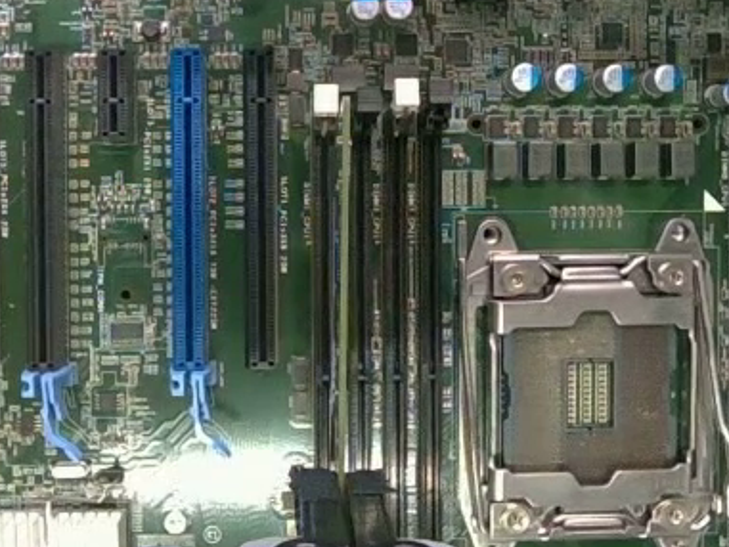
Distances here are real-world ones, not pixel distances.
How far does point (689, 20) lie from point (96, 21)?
0.571 feet

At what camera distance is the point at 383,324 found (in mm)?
221

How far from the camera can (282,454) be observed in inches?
8.80

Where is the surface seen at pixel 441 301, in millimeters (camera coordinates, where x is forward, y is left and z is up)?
(223, -22, -8)

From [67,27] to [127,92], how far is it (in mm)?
28

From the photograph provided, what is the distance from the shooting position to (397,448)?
225mm

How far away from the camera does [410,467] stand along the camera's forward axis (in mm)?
226

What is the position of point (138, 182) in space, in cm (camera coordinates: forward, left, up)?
(21.2, 6.5, 2.6)

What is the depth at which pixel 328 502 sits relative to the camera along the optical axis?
0.126 meters

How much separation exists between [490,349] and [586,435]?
39 mm

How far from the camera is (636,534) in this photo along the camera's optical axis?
0.232 metres

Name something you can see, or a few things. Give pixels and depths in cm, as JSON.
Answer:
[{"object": "CPU socket", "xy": [590, 375], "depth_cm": 22.8}]

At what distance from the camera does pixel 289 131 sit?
215mm

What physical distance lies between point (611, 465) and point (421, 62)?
0.130m

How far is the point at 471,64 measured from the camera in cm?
21.9
